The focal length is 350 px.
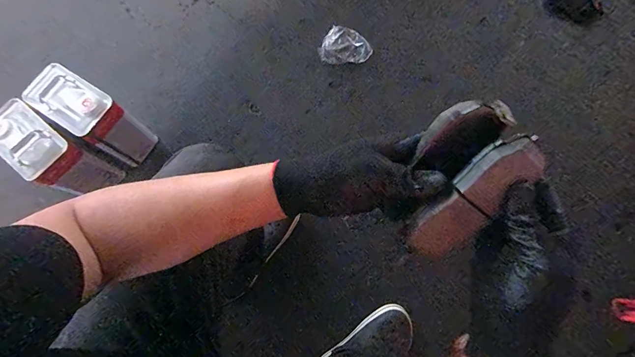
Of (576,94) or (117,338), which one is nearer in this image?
(117,338)

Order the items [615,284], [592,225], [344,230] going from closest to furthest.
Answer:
1. [344,230]
2. [615,284]
3. [592,225]

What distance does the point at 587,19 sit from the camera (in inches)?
44.17

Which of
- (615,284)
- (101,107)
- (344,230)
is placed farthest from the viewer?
(615,284)

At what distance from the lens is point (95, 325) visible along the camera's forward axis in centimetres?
34.7

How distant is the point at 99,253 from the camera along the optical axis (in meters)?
0.327

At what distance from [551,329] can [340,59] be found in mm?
1046

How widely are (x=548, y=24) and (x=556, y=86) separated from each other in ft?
0.657

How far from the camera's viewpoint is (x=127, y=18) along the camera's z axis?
115.6 centimetres

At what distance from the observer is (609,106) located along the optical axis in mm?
1094

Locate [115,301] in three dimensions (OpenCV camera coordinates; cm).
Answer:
(-20.7, 12.6, 35.8)

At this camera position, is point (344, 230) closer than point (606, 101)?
Yes

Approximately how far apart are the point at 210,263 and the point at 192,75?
2.823 ft

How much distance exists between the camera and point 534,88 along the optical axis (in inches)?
45.88

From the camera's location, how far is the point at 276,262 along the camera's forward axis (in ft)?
1.449

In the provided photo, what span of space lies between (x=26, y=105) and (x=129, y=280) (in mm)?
613

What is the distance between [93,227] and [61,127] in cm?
54.6

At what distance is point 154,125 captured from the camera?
1.100m

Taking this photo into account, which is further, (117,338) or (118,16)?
(118,16)

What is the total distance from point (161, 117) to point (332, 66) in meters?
0.562

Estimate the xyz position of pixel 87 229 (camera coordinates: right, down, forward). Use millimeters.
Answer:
(-215, 48, 325)

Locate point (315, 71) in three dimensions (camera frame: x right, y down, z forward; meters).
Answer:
(-0.007, -0.316, 1.032)

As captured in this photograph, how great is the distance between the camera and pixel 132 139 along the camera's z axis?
85.5 centimetres
